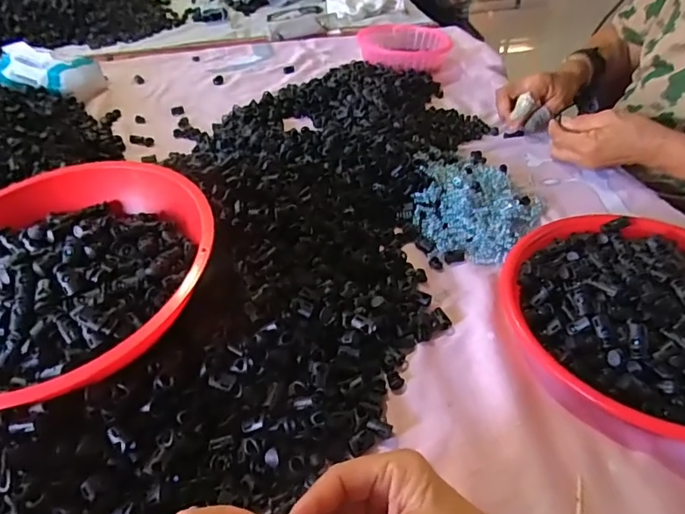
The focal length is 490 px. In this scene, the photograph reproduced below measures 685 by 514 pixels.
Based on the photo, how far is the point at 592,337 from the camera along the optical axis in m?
0.40

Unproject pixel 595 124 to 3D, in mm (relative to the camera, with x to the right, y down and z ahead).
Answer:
(312, -163, 605)

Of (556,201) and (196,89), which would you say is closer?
(556,201)

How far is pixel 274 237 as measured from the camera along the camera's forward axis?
46.1 centimetres

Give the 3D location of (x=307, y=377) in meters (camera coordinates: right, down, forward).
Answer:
(-0.027, 0.094, 0.384)

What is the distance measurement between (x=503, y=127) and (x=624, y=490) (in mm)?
535

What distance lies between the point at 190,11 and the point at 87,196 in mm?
888

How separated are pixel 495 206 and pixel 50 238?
1.463 feet

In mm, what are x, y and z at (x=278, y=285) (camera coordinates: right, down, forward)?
(-55, 24, 422)

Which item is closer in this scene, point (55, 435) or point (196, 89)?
point (55, 435)

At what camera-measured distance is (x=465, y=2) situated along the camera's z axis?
1433 mm

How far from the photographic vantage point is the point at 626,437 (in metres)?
0.36

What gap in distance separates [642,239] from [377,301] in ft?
0.91

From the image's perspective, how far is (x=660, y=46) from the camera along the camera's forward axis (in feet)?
2.28

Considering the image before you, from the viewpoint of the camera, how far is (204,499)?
32.4 cm

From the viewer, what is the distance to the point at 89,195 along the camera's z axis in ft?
1.59

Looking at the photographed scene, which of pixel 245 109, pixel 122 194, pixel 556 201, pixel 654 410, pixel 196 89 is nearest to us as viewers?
pixel 654 410

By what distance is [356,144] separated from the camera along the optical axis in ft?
1.94

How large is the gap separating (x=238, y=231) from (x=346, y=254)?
10.7 cm

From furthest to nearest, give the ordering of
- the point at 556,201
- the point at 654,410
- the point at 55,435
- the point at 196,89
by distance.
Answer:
the point at 196,89
the point at 556,201
the point at 654,410
the point at 55,435

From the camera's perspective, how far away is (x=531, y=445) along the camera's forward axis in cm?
35.8

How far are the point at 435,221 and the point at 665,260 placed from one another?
0.22 metres

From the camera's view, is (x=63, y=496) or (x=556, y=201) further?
(x=556, y=201)
